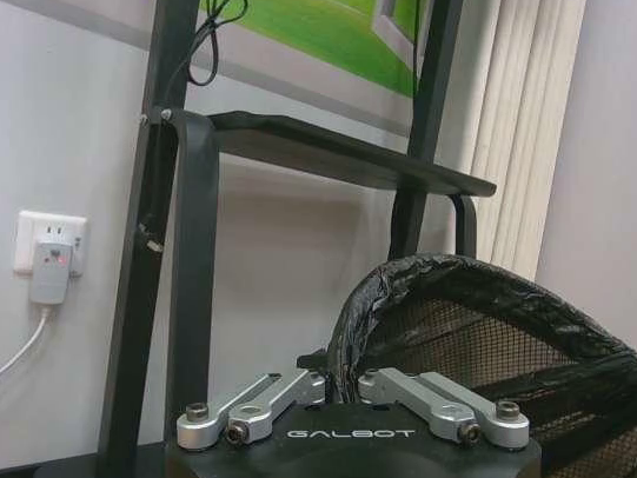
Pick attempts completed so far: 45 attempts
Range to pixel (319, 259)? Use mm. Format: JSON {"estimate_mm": 934}
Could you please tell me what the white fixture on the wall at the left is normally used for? It is normally used to supply electrical power to devices that are plugged into it.
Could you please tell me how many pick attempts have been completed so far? 45 attempts
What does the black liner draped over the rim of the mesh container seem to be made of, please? Thin plastic
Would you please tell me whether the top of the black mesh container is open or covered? It is open
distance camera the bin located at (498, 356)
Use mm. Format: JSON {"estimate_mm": 292}
